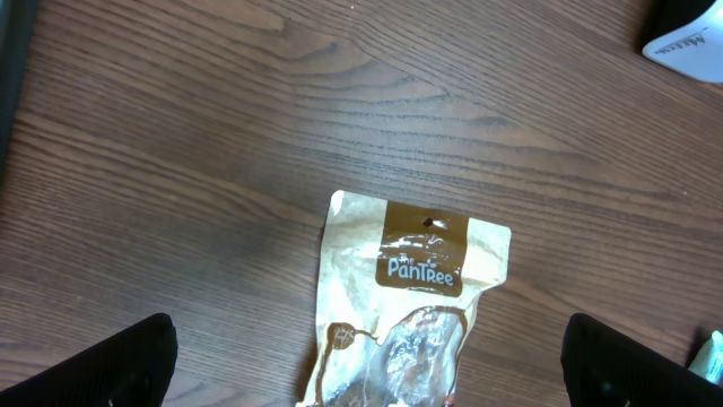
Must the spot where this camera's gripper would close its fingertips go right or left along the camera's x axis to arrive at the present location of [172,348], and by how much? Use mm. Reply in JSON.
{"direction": "left", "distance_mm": 50}

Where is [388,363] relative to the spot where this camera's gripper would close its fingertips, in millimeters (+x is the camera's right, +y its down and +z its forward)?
(20, 90, 191)

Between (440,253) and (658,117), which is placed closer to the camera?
(440,253)

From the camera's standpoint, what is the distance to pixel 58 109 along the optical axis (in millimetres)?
242

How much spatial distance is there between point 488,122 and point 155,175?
25.3 centimetres

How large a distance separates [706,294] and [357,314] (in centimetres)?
35.2

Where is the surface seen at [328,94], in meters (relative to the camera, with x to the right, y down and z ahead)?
(-0.026, -0.080, 0.268)

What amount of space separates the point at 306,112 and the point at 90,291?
0.204 meters

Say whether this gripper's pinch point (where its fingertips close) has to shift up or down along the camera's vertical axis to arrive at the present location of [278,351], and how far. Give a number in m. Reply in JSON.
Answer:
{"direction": "down", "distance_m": 0.085}

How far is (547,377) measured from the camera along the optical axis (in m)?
0.345

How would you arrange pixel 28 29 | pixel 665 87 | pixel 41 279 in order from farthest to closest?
pixel 665 87 → pixel 41 279 → pixel 28 29

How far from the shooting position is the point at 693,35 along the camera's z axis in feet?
0.858

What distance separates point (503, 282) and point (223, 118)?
0.263 meters

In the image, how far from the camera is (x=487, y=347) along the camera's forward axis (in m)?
0.328

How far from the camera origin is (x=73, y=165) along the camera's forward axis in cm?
24.9

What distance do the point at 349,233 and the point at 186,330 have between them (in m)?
0.147

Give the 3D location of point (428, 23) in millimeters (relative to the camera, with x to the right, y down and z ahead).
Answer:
(48, -135, 271)

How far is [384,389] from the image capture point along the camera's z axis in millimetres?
287

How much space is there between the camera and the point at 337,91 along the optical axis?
26.9 centimetres

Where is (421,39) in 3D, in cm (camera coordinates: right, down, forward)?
(4.4, -12.3, 27.2)

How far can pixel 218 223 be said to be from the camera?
0.890 feet

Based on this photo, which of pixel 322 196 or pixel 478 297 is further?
pixel 478 297

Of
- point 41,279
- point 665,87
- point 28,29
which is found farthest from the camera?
point 665,87

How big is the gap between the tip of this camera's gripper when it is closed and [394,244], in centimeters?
18.2

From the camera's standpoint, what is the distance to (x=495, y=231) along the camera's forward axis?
0.995ft
